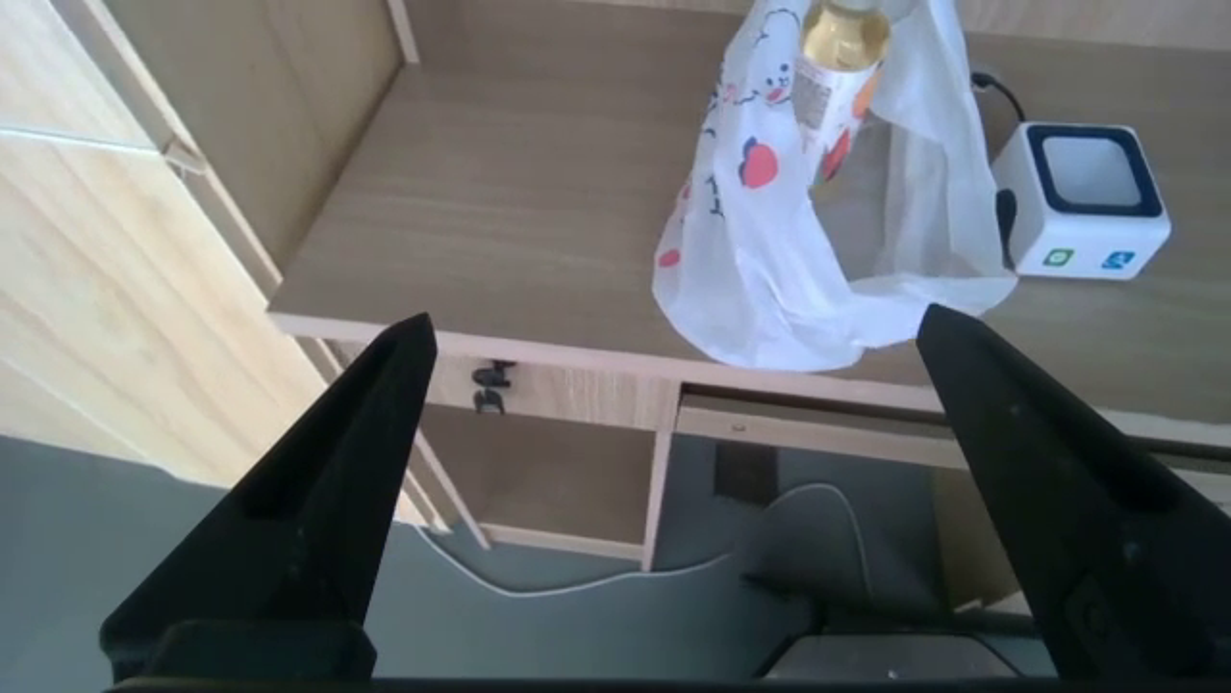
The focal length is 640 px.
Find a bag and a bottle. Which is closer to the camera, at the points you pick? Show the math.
Bag: at (797, 285), depth ≈ 37.9 cm
Bottle: at (843, 47), depth ≈ 45.1 cm
Depths: 37.9 < 45.1
Closer: bag
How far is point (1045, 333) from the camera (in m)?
0.48
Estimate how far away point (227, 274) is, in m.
0.53
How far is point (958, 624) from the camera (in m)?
1.04
